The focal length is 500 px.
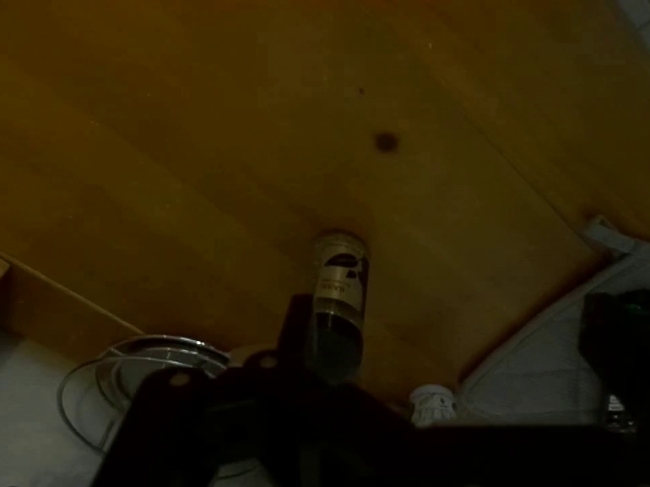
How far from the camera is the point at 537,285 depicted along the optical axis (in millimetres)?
329

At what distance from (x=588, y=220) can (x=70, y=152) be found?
31.9cm

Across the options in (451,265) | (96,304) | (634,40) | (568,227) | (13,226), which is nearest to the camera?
(634,40)

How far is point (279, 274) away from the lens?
0.355 metres

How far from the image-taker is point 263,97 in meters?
0.275

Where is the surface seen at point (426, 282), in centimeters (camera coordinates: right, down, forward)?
(7.0, 2.7, 34.1)

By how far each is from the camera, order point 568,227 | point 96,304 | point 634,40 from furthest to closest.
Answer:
point 96,304
point 568,227
point 634,40

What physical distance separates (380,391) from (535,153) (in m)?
0.245

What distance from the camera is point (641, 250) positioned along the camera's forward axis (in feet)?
0.956

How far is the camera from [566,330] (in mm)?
338

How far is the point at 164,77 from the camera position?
0.904 feet

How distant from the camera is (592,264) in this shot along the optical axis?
0.312m

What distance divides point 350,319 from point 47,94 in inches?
8.37

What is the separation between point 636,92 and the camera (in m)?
0.245

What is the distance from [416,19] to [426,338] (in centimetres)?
22.9

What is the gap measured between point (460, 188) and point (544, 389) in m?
0.193

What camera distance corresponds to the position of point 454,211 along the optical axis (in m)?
0.302

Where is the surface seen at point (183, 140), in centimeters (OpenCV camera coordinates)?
(-8.3, -6.1, 29.9)

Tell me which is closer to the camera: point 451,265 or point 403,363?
point 451,265

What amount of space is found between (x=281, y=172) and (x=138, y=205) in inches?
4.02

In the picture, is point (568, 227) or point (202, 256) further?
point (202, 256)

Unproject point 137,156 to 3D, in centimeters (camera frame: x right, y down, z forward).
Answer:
(-11.3, -5.3, 31.0)

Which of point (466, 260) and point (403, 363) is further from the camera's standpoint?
point (403, 363)
